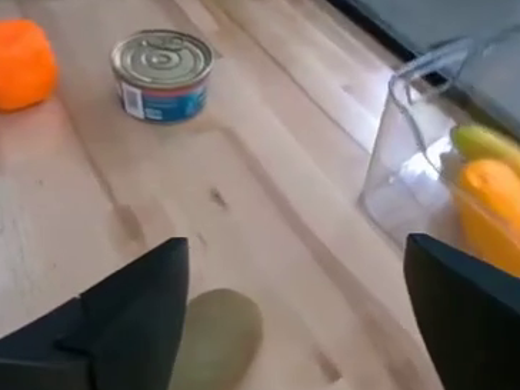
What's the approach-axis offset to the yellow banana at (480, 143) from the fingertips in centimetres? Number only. 28.0
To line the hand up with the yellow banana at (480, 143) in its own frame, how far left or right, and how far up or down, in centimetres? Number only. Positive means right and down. [+17.2, +5.2]
